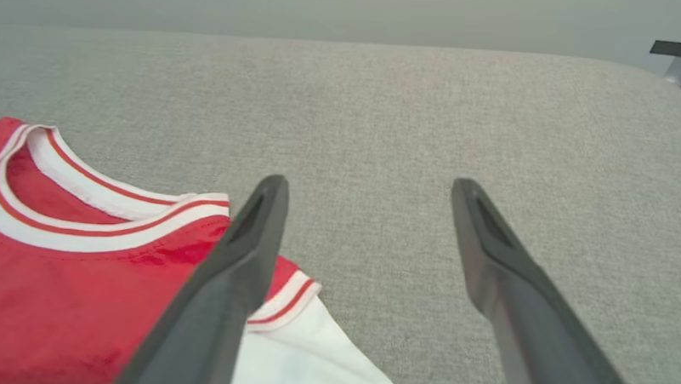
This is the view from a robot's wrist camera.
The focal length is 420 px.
Pixel (652, 31) to pixel (194, 21), how far? [centimetres]
Answer: 64.7 centimeters
Which is at less depth: pixel (144, 218) or pixel (194, 21)?
Answer: pixel (144, 218)
Pixel (652, 31) is how far from the camera? [centimetres]
Answer: 50.1 centimeters
Estimate the distance between the camera and pixel (361, 330). [centimetres]
Answer: 20.5 centimeters
